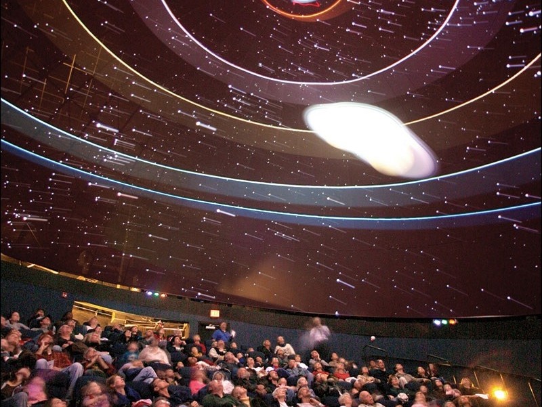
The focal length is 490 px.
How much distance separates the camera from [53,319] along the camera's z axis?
3967 millimetres

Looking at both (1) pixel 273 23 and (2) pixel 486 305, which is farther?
(2) pixel 486 305

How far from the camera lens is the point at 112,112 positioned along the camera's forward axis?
26.2 ft

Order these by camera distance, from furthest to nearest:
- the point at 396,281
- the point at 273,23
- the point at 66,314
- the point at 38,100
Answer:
the point at 396,281 > the point at 273,23 > the point at 38,100 > the point at 66,314

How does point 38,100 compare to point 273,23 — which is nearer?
point 38,100

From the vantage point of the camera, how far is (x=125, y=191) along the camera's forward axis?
29.5 ft

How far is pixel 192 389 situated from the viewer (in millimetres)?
4699

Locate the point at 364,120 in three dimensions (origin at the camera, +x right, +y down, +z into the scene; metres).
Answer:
(1.61, -1.44, 8.40)

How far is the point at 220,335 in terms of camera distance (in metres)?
6.34

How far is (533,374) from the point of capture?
6121 millimetres

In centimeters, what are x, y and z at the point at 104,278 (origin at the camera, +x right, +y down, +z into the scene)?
(-175, 79, 512)

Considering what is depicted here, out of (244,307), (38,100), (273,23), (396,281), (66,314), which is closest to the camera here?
(66,314)

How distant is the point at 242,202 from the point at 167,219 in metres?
1.64

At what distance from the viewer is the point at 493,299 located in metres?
7.80

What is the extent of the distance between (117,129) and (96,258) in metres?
3.13

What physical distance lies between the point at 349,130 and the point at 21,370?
6660 millimetres

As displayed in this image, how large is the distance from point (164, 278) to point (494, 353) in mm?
5343

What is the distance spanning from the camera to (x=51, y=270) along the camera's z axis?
381cm

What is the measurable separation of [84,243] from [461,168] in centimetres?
616

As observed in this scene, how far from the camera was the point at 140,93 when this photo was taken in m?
7.72

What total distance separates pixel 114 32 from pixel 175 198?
12.6ft

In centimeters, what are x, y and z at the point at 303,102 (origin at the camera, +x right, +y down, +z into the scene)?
(51, -161, 777)

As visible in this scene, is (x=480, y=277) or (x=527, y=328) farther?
(x=480, y=277)
